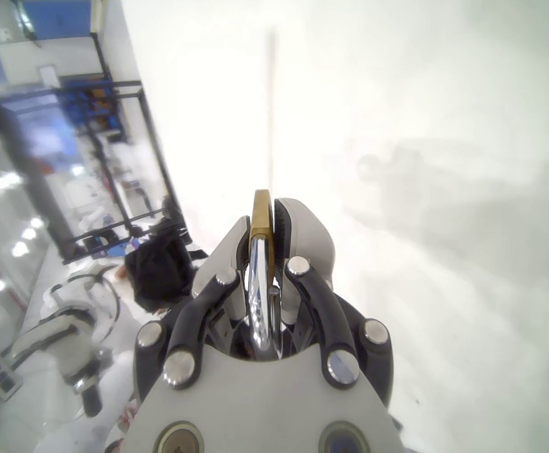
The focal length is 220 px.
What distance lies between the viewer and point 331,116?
147 millimetres

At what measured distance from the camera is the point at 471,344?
133 mm

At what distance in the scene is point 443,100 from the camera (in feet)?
0.321

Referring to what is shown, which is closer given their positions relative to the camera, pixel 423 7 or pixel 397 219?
pixel 423 7

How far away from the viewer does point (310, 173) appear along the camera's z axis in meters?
0.184

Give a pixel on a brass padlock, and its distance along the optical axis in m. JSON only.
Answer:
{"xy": [261, 212], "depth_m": 0.097}

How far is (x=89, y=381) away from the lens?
268 millimetres

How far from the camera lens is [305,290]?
0.077 meters

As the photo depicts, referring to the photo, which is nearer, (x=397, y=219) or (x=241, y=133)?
(x=397, y=219)

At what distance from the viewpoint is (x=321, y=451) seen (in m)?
0.046

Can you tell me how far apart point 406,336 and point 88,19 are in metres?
4.745

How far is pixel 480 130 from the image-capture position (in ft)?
0.302

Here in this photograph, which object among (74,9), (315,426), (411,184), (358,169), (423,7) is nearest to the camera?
(315,426)

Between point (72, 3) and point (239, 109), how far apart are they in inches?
166.25

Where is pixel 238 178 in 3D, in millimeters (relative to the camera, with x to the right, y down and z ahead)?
(-48, -65, 285)

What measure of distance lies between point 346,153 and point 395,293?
0.362 feet

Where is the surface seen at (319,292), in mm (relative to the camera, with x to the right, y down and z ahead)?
(15, 22, 75)

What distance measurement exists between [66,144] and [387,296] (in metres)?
4.229
